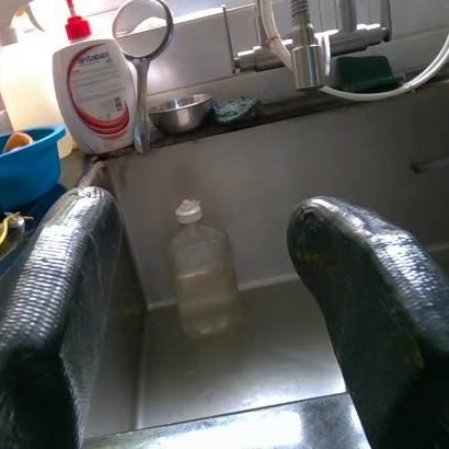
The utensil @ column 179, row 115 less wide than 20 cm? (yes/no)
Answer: Yes.
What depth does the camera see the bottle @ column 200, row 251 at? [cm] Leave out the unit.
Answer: 51
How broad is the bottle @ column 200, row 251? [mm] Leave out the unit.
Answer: 75
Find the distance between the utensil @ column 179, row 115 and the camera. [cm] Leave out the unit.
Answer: 53
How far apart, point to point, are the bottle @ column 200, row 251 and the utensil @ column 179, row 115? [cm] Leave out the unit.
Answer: 16
